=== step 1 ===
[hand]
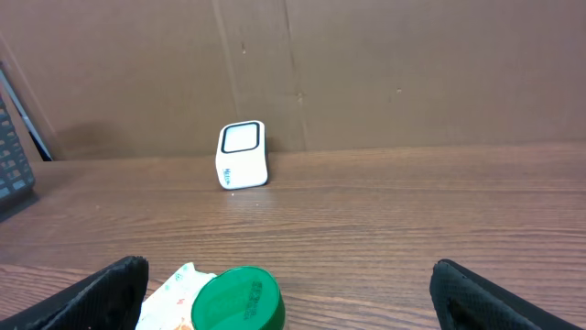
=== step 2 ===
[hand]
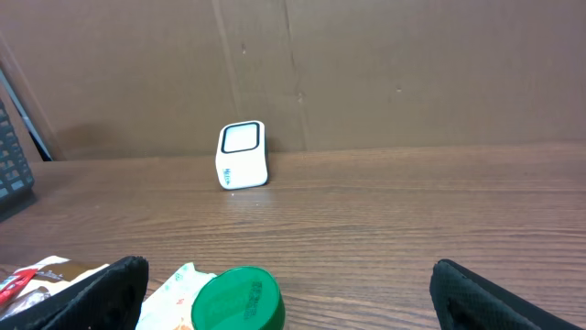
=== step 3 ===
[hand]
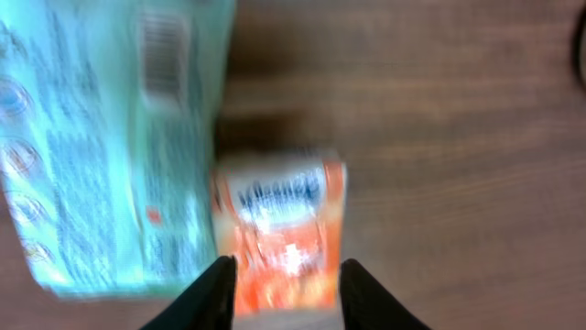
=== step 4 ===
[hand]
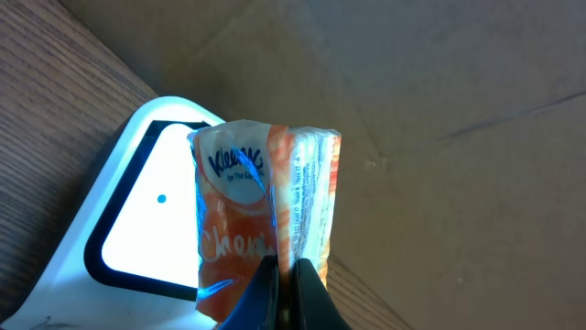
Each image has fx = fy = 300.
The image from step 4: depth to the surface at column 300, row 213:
89 millimetres
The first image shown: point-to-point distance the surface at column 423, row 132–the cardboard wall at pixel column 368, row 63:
173 millimetres
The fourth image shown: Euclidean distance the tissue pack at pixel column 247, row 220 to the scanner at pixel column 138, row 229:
63 millimetres
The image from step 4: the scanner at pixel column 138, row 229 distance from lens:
130 millimetres
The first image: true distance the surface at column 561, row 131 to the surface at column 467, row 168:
189 millimetres
